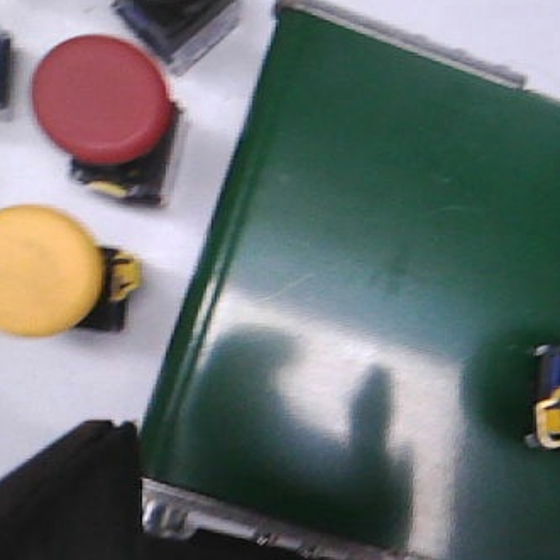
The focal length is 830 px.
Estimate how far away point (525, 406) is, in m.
0.257
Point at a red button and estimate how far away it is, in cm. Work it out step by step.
Pixel: (104, 104)
Edge pixels: (52, 50), (150, 148)
Size in the image = √((150 - 52)² + (148 - 50)²) = 139 px
Real size ≈ 3.8 cm
Distance from the camera = focal length × real size / size in the image = 830 × 3.8 / 139 = 22.7 cm
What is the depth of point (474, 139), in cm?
26.2
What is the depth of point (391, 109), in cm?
25.8
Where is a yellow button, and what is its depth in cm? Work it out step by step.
Pixel: (31, 266)
Edge pixels: (31, 205), (31, 335)
Size in the image = 335 - 205 = 130 px
Real size ≈ 3.6 cm
Distance from the camera = focal length × real size / size in the image = 830 × 3.6 / 130 = 23.0 cm
